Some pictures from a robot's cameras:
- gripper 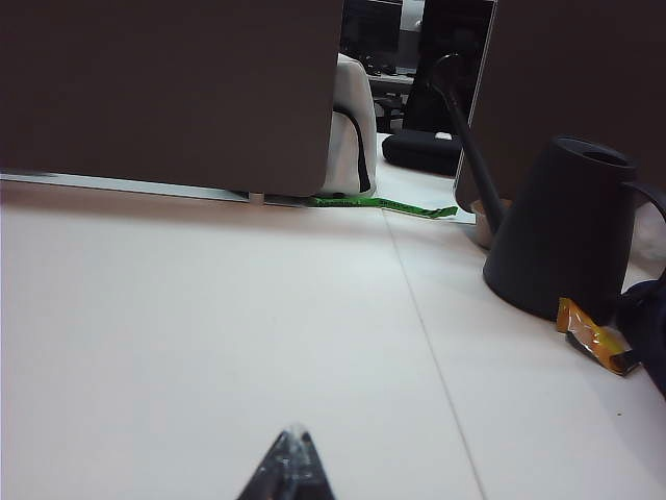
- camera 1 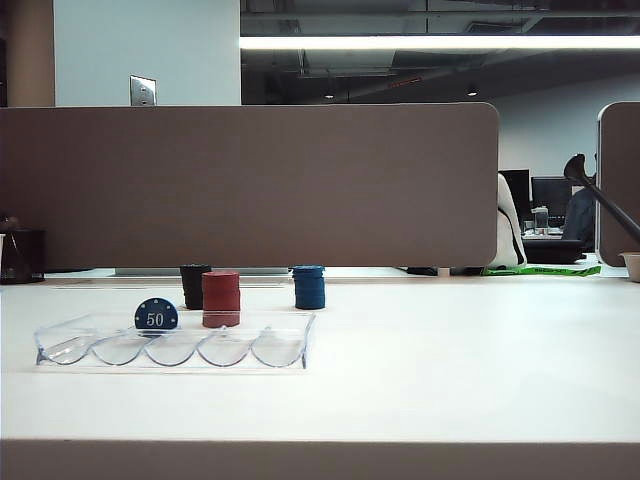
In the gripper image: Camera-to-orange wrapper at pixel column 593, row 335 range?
0.454m
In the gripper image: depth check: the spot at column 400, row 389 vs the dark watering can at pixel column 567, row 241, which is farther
The dark watering can at pixel column 567, row 241
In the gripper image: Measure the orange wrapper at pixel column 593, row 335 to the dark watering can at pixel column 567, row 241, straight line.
0.095m
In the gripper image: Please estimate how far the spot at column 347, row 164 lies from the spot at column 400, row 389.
0.462m
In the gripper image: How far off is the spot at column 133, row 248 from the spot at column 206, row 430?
0.302m
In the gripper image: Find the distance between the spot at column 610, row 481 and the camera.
0.316m
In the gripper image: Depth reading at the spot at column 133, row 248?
0.548m
